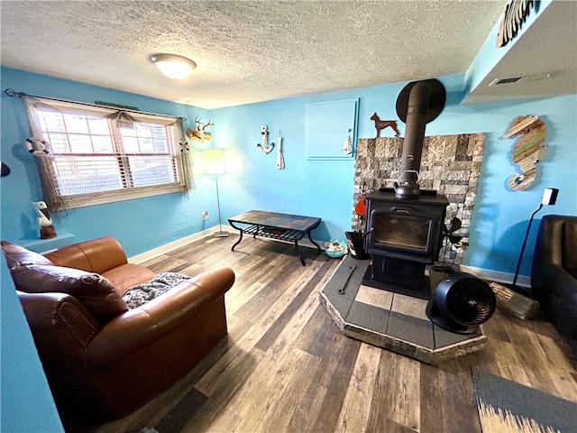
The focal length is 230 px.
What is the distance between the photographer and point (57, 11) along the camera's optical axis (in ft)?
4.18

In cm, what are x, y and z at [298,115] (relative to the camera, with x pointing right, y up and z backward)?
(15, 143, -320)

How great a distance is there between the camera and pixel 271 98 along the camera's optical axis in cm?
329

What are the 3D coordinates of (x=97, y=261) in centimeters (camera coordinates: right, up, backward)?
(-171, -40, -204)

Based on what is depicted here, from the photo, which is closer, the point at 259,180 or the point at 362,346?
the point at 362,346

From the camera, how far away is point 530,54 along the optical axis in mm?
1281

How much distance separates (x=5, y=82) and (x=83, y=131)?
608 mm

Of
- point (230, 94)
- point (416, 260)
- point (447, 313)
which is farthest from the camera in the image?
point (230, 94)

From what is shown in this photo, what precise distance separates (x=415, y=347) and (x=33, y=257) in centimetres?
255

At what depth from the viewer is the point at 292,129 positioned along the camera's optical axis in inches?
130

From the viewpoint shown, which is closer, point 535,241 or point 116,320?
point 116,320

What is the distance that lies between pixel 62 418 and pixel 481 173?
153 inches

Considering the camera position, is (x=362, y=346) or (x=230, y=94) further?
(x=230, y=94)

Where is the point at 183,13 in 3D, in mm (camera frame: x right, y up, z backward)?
(-613, 1182, -1326)

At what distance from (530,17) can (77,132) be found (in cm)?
369

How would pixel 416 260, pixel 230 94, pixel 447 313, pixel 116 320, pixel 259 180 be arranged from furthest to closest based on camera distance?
pixel 259 180 > pixel 230 94 > pixel 416 260 > pixel 447 313 > pixel 116 320

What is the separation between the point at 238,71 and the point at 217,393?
2.64m

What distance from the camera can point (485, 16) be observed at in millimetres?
1366

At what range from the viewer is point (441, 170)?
2.55m

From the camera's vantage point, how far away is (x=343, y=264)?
2.67 metres

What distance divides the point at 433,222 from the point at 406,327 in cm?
87

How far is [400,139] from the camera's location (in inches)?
106

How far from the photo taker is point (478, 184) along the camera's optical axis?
8.08ft
